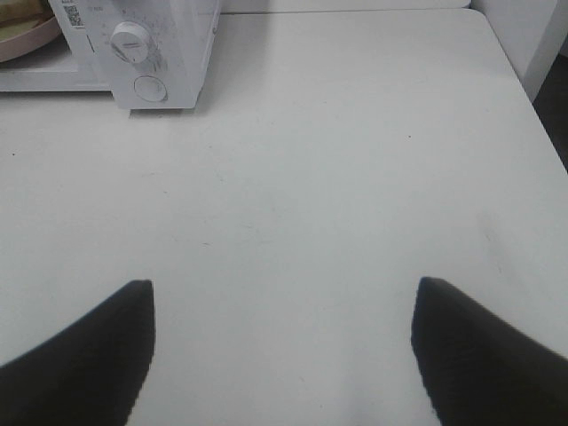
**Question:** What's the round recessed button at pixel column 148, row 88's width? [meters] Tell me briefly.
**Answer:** Probably around 0.035 m.

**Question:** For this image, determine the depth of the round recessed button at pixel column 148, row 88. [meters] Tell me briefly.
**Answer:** The camera is 0.502 m from the round recessed button at pixel column 148, row 88.

